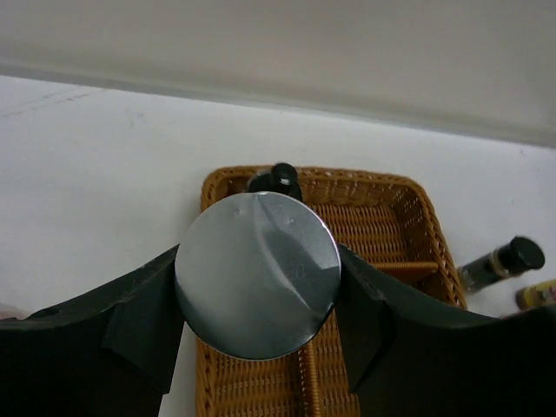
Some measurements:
Query: Give me the depth of the black-capped bottle seen at (x=274, y=178).
1) 299 mm
2) 544 mm
Result: 1
Query: the silver-capped bottle seen at (x=259, y=274) how wide
1) 110 mm
2) 56 mm
Result: 2
Query: If I'm looking through this camera, how far away is the silver-capped bottle seen at (x=259, y=274)?
1) 218 mm
2) 415 mm
3) 792 mm
4) 114 mm
Result: 4
